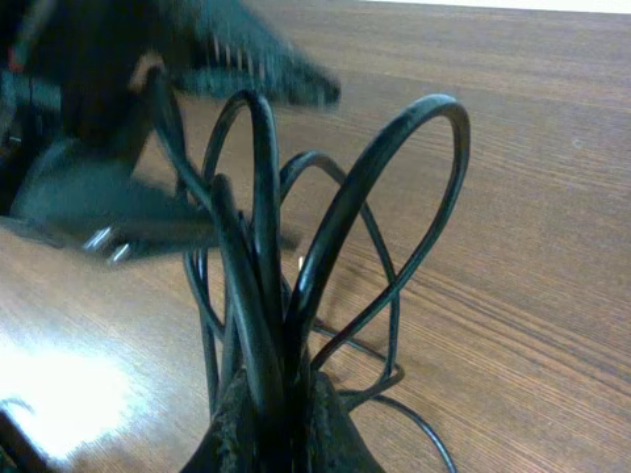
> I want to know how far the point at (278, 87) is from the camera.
Looks like 6.5in.
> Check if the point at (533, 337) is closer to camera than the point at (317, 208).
Yes.
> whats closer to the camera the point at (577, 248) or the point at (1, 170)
The point at (1, 170) is the nearer one.
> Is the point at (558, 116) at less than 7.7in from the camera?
No.
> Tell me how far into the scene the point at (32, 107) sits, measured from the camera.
It's 4.8in away.
